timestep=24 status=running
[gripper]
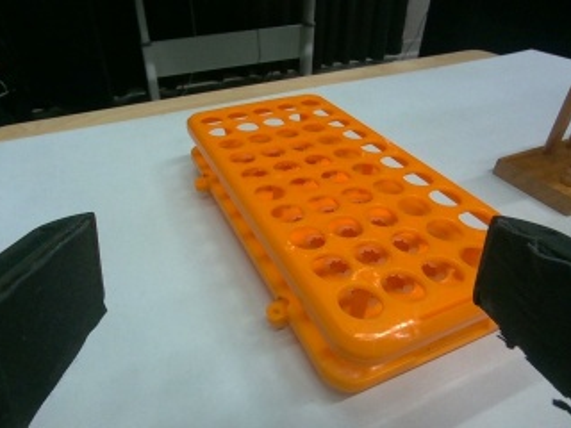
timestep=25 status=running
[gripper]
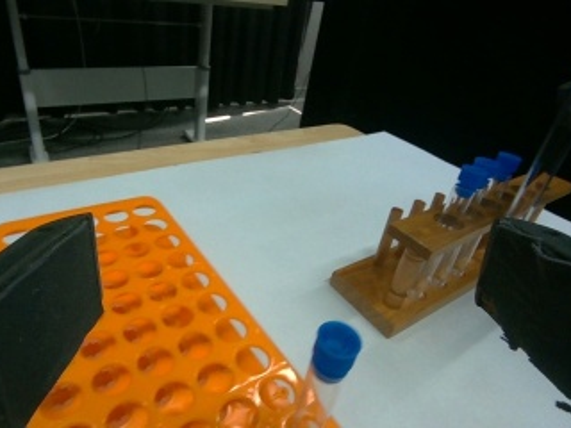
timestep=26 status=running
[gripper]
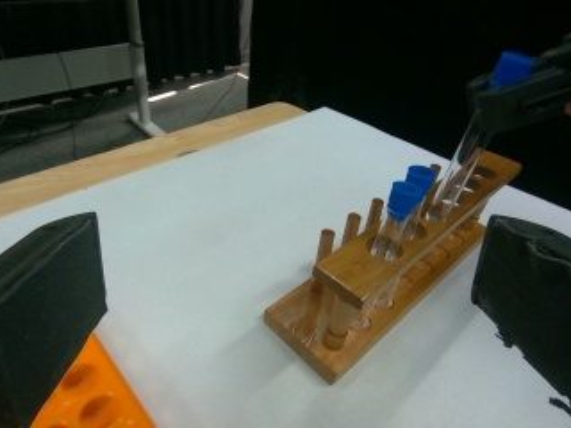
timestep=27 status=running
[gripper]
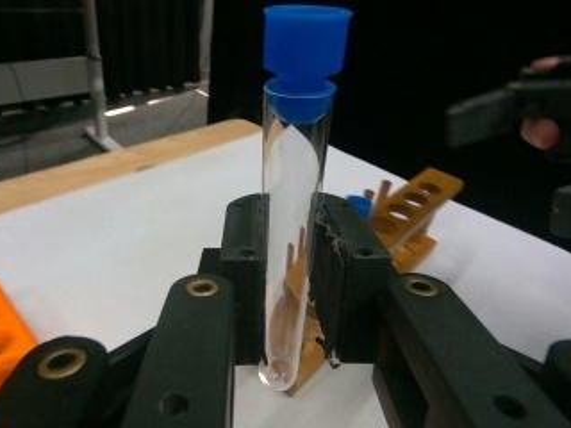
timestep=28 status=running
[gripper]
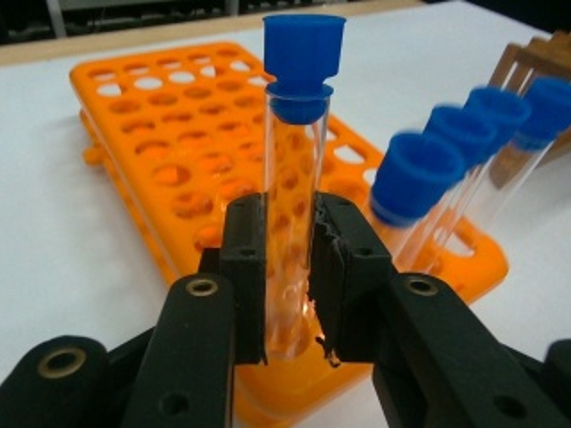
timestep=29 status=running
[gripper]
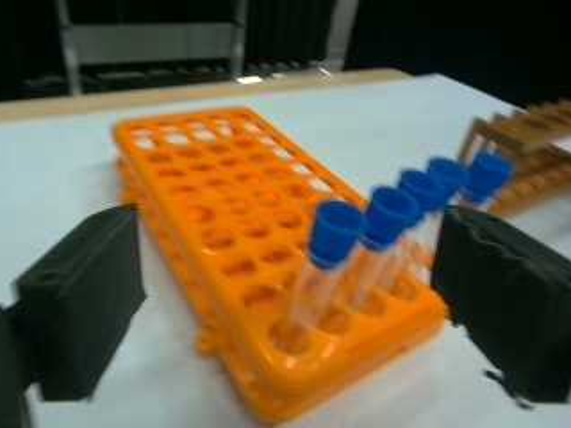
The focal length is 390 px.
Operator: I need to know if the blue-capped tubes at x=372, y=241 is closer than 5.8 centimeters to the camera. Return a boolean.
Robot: False
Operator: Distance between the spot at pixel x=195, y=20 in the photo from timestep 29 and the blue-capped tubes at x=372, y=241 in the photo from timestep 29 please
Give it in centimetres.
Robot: 227.4 centimeters.
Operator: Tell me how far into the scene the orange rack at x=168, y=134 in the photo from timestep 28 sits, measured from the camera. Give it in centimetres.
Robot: 19.7 centimeters.
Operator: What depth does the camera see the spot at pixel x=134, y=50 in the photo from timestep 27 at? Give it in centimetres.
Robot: 218.7 centimeters.
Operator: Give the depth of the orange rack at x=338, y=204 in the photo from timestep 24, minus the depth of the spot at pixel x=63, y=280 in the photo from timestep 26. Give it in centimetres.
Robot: 15.4 centimeters.
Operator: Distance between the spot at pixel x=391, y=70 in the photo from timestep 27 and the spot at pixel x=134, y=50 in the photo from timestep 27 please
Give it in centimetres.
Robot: 173.9 centimeters.
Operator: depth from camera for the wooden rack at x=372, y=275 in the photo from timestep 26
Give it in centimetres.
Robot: 22.4 centimeters.
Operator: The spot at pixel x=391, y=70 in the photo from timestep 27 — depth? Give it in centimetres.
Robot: 102.4 centimeters.
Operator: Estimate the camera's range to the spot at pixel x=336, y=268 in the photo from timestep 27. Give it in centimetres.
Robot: 8.0 centimeters.
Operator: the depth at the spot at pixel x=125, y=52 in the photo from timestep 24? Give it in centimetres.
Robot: 198.8 centimeters.
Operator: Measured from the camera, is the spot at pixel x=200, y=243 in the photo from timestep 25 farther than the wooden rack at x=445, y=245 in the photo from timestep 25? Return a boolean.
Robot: True
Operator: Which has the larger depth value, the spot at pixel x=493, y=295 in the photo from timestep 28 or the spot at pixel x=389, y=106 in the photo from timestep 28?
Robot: The spot at pixel x=389, y=106 in the photo from timestep 28.
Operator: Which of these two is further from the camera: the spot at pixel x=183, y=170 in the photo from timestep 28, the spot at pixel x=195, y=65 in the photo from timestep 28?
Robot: The spot at pixel x=195, y=65 in the photo from timestep 28.
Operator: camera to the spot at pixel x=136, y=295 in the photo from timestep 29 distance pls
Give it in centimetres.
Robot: 9.0 centimeters.
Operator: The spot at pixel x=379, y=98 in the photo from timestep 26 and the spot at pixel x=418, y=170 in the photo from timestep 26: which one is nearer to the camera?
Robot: The spot at pixel x=418, y=170 in the photo from timestep 26.
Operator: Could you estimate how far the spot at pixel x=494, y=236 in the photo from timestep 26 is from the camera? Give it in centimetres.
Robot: 8.5 centimeters.
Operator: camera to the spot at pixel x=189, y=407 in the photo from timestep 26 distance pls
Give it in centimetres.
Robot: 23.4 centimeters.
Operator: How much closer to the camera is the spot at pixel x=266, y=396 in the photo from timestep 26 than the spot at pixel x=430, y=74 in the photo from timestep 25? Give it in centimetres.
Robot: 93.5 centimeters.
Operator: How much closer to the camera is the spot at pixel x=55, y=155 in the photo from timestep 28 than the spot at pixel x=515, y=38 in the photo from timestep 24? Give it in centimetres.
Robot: 100.1 centimeters.
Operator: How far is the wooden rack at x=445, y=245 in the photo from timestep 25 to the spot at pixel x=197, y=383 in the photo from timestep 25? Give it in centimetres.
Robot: 18.0 centimeters.
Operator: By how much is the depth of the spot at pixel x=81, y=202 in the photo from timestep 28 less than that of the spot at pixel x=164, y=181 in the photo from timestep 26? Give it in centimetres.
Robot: 20.5 centimeters.
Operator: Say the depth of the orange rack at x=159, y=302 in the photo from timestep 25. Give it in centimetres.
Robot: 22.6 centimeters.
